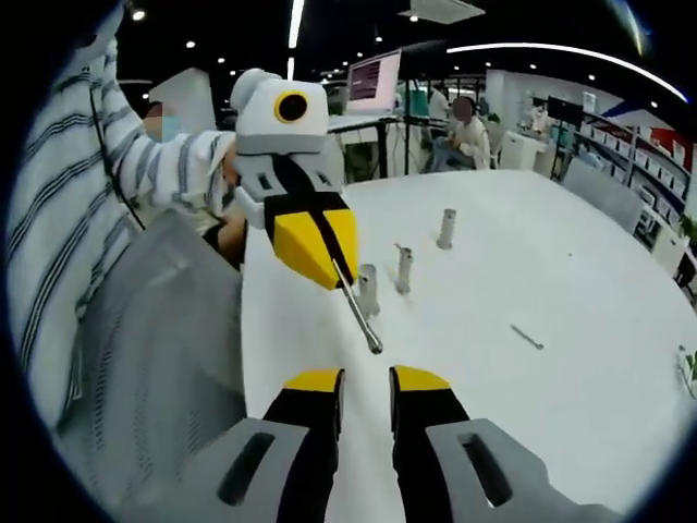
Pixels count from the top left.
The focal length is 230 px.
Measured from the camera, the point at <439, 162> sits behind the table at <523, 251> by 1642 millimeters.
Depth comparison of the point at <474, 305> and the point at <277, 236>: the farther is the point at <474, 305>.
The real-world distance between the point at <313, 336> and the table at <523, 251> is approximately 379 millimeters.
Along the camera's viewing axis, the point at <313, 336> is 250 millimeters out.
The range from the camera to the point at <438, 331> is 242 millimeters.
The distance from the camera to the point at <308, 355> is 230 millimeters.
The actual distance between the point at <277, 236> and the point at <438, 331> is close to 201 millimeters.
